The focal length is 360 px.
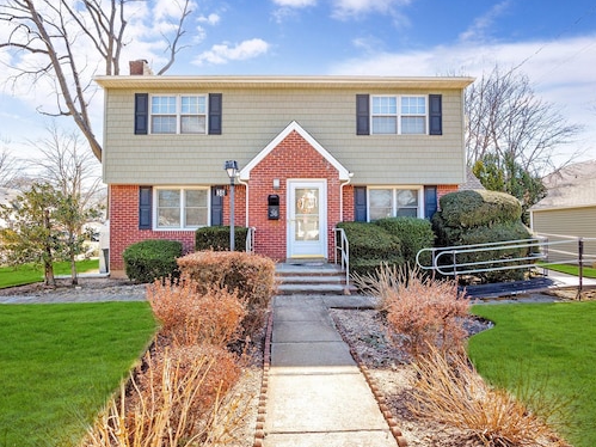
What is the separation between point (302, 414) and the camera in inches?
126

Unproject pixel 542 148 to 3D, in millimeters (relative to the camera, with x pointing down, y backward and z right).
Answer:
(-5203, -25695, 16987)

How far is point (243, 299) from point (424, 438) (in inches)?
120

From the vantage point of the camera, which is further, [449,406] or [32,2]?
[32,2]

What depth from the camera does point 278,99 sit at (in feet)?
39.1

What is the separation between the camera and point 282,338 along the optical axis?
529 centimetres

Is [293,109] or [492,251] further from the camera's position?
[293,109]

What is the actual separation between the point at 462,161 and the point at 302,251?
609 centimetres

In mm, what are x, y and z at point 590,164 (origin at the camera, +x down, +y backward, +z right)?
(-5230, -32765, 25762)

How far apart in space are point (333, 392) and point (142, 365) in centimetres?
237

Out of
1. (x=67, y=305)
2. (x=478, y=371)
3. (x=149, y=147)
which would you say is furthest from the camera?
(x=149, y=147)

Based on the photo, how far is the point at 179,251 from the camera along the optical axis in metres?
10.5

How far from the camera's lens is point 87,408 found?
10.3ft

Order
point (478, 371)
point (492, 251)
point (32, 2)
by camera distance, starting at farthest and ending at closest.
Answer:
point (32, 2)
point (492, 251)
point (478, 371)

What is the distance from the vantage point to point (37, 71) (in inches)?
672

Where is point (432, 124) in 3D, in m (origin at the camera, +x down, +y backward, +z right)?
(-3.27, -12.10, 4.46)

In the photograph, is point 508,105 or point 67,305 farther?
point 508,105

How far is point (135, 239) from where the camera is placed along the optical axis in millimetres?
11527

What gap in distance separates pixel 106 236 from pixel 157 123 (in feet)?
13.9

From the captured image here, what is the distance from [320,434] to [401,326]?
1.59 m

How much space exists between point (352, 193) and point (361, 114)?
2.63 meters

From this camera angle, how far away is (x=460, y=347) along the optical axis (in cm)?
404

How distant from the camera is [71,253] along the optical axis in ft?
31.5
